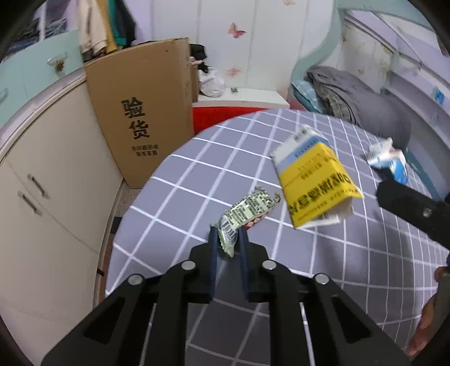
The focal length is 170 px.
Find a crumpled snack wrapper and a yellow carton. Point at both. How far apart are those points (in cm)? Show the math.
Crumpled snack wrapper: at (245, 214), depth ≈ 12.9 cm
Yellow carton: at (315, 186), depth ≈ 12.8 cm
Offset across the image ≈ 6.2 cm
Depth offset = 12.9 - 12.8 = 0.1 cm
Straight-line distance = sqrt(offset across the image^2 + depth offset^2) = sqrt(6.2^2 + 0.1^2) = 6.2 cm
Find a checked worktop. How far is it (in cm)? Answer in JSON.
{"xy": [351, 267], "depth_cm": 11.0}
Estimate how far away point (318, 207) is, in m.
0.12
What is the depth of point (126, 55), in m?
0.43
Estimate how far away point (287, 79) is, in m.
1.18
